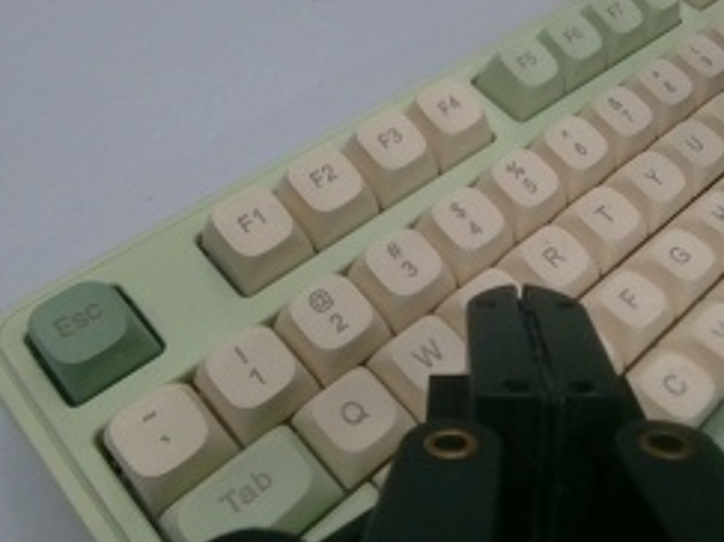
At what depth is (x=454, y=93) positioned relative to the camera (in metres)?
0.163

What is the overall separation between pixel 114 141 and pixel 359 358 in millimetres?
124

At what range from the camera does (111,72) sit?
0.762 feet

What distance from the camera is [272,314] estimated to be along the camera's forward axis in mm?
140

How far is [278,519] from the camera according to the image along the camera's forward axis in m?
0.111

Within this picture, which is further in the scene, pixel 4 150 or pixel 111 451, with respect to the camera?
pixel 4 150

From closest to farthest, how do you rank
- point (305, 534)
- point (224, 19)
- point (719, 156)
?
point (305, 534)
point (719, 156)
point (224, 19)

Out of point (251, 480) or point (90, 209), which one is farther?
point (90, 209)

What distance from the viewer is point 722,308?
0.438 ft

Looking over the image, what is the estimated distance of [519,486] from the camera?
0.073m

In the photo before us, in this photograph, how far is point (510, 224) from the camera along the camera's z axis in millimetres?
149

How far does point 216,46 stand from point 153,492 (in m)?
0.171

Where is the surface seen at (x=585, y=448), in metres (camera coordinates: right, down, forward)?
(0.026, 0.021, 0.072)

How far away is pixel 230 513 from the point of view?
112mm

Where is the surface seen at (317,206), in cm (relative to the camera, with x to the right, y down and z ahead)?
(-0.9, -1.4, 14.4)

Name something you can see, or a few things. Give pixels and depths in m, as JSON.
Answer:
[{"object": "keyboard", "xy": [475, 245], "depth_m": 0.141}]

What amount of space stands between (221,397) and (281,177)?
0.192 feet

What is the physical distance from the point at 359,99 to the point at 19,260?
4.37 inches
